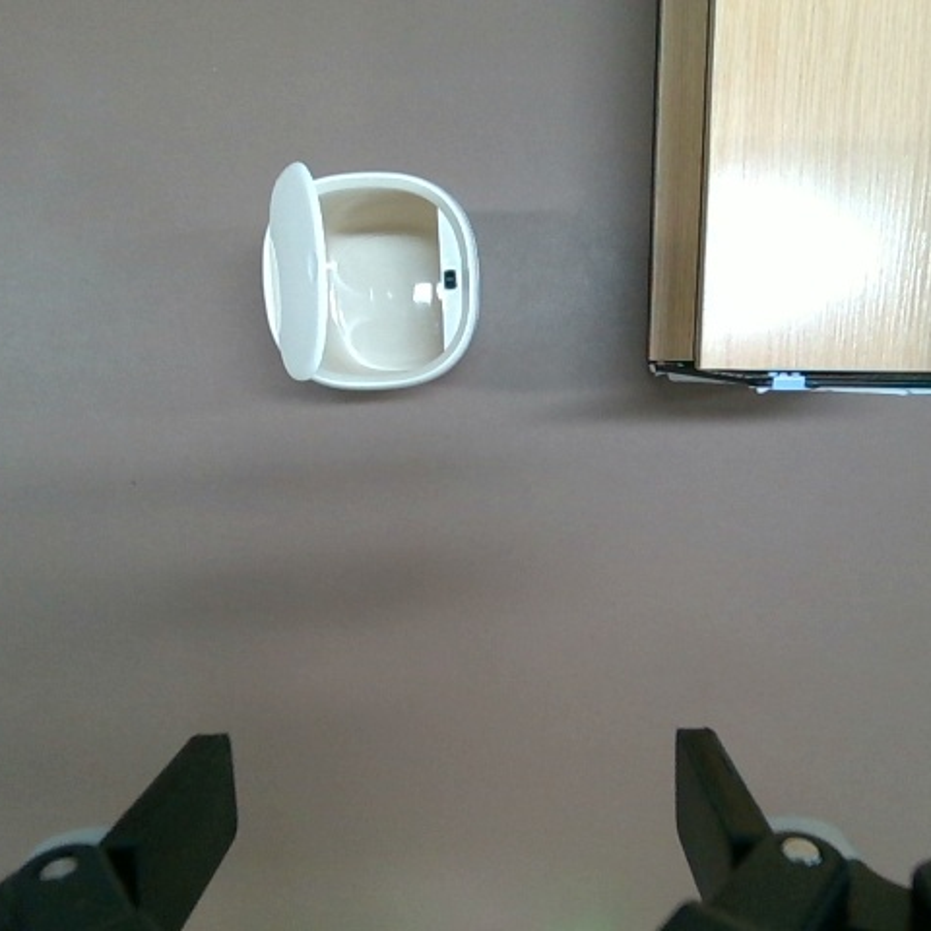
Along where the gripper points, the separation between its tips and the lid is 30 cm.
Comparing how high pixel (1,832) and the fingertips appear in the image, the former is lower.
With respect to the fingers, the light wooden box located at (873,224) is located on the right.
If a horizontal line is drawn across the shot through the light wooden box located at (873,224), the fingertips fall below it.
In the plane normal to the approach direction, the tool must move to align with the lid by 12 cm left and 14 cm up.
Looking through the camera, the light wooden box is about 43 cm away.
